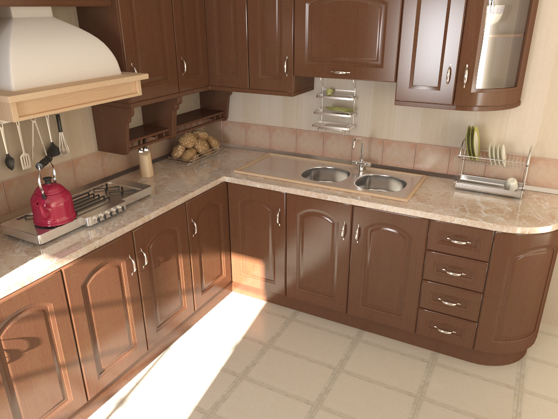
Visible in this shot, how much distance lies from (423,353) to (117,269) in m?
1.69

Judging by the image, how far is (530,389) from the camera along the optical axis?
95.9 inches

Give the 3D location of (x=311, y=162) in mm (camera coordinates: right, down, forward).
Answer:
(216, -305, 3166)

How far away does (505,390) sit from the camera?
242 cm

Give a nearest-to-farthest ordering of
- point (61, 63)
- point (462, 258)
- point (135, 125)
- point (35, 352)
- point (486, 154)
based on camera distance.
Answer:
point (35, 352), point (61, 63), point (462, 258), point (486, 154), point (135, 125)

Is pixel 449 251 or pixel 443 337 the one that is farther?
pixel 443 337

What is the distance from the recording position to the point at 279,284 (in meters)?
3.03

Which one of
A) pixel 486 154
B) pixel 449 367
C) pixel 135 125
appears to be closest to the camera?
pixel 449 367

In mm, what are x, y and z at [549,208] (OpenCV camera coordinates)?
(1371, -7, 2454)

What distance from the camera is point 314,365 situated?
2.61 m

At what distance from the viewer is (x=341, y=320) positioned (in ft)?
9.62

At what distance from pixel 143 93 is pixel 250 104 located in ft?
3.09

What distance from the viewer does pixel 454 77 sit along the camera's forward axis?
95.0 inches

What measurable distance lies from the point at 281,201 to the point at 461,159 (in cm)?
108

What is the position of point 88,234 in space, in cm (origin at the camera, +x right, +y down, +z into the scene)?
(-86, 11, 219)

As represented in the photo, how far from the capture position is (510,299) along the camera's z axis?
7.87 ft

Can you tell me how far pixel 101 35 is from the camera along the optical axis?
8.14 feet

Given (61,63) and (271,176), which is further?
(271,176)

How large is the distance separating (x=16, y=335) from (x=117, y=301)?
515mm

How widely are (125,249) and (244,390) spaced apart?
3.04 ft

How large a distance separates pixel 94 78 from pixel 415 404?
85.4 inches

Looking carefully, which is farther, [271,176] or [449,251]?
[271,176]

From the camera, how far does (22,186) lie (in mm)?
2397
